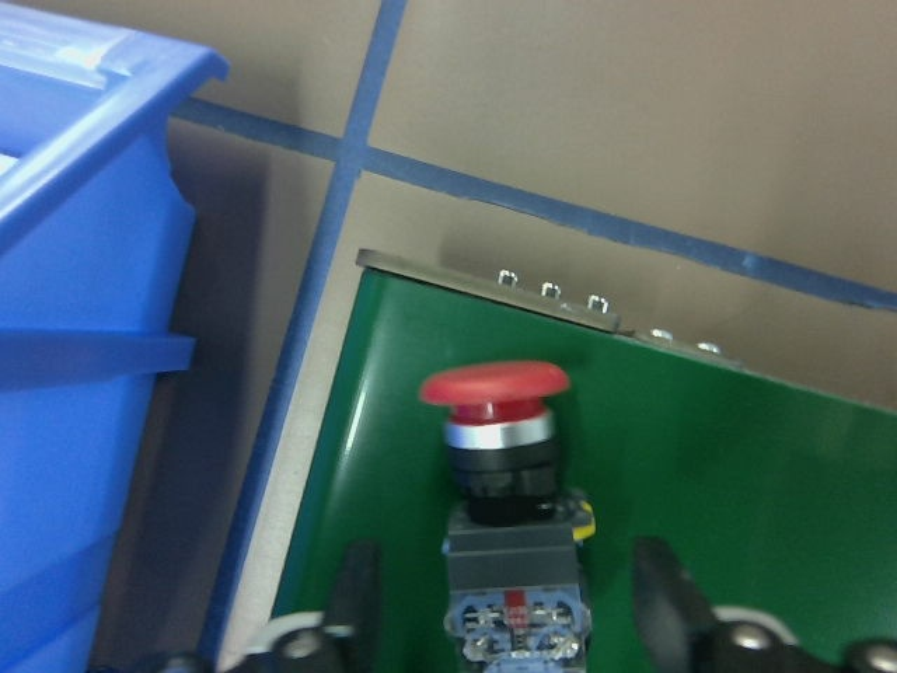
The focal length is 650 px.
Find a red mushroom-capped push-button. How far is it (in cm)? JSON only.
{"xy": [491, 393], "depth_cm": 17.6}
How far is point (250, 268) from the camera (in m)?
0.268
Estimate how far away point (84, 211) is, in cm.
18.8
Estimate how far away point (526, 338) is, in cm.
19.5
